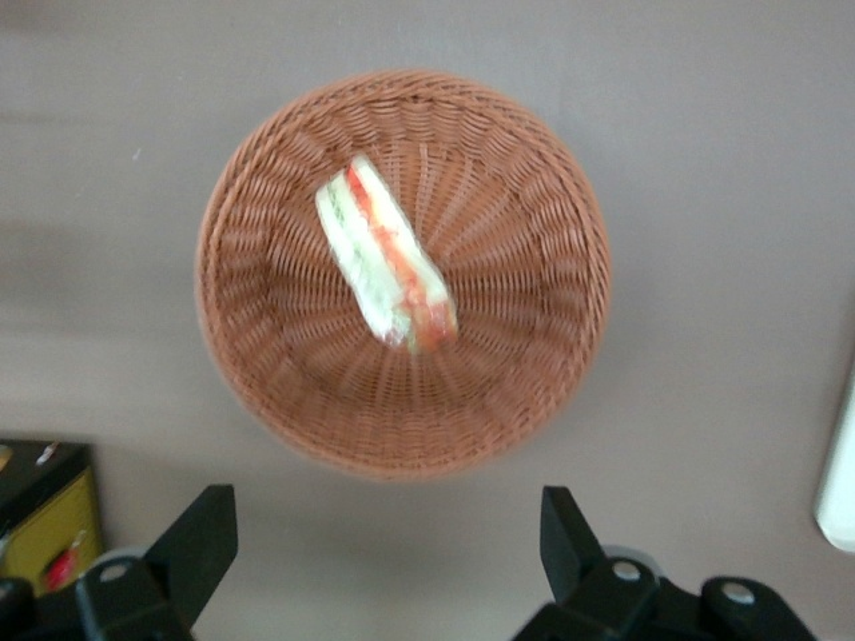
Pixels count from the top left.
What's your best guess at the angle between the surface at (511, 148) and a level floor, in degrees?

Roughly 57°.

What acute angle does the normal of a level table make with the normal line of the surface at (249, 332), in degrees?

Roughly 63°.

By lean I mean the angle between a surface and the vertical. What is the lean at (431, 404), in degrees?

Roughly 86°.

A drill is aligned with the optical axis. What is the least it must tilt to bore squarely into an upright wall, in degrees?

Roughly 75°.

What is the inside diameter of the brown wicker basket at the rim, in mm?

Roughly 276 mm.

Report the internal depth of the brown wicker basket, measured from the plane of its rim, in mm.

Roughly 46 mm.

